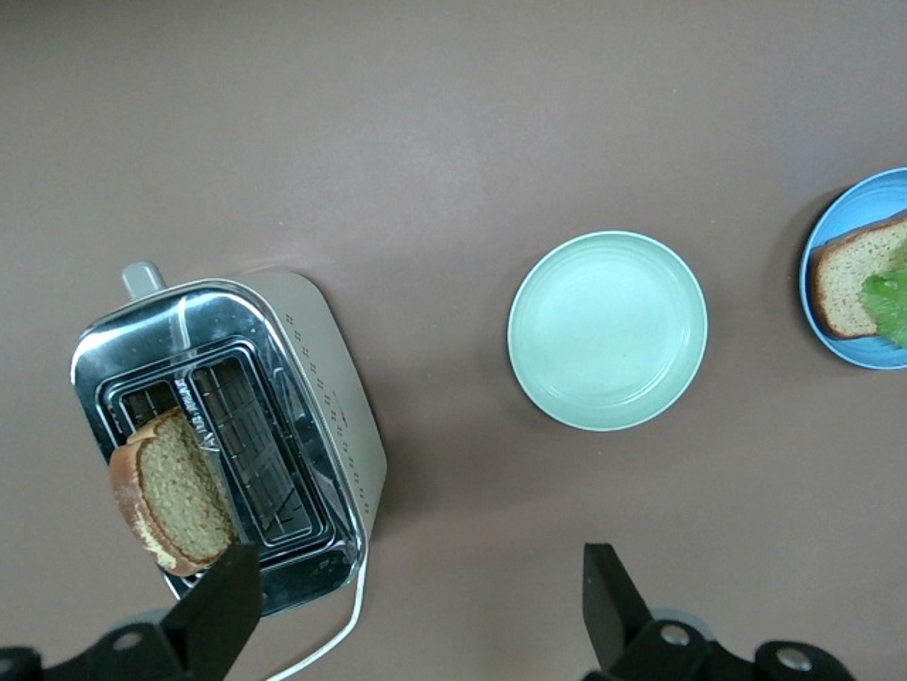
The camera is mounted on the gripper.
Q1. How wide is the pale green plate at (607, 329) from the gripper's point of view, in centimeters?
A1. 19.9

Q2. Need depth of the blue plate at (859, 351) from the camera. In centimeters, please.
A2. 56.2

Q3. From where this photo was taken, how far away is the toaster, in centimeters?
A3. 40.5

